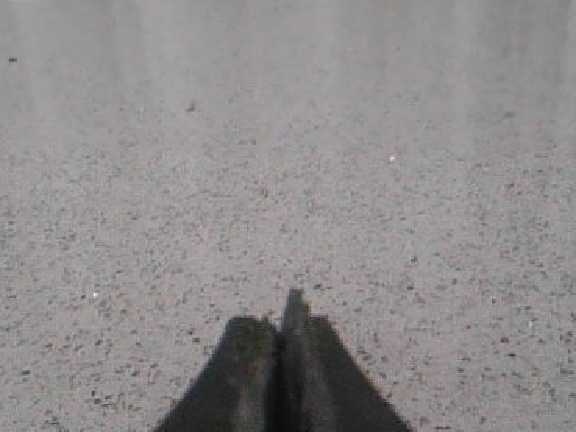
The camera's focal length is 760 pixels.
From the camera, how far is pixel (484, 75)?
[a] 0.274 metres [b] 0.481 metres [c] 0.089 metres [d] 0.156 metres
[b] 0.481 metres
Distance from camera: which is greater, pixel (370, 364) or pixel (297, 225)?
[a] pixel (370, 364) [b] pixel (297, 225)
[b] pixel (297, 225)
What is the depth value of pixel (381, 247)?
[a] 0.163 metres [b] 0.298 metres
[b] 0.298 metres
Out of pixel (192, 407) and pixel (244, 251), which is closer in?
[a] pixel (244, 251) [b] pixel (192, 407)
[b] pixel (192, 407)
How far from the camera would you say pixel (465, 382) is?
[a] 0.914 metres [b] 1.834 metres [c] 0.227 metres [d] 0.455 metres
[c] 0.227 metres
